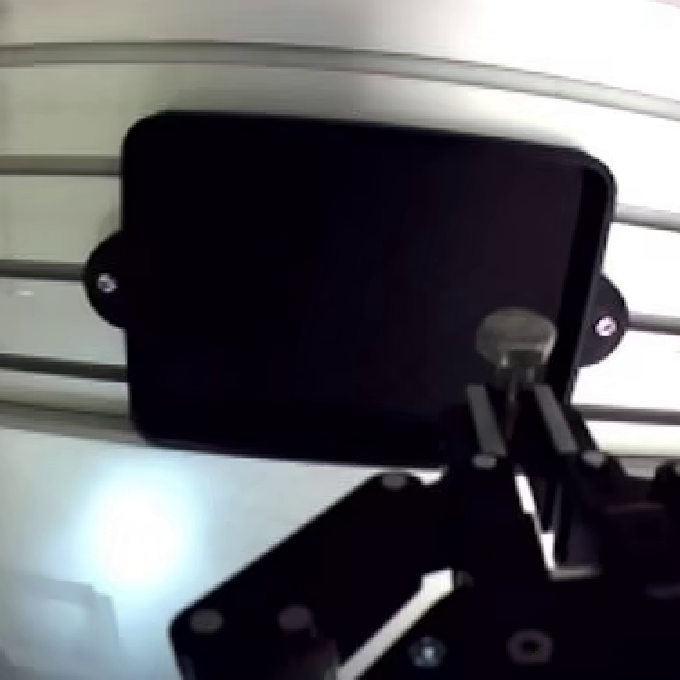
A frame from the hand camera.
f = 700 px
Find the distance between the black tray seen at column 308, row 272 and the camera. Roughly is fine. 11 inches
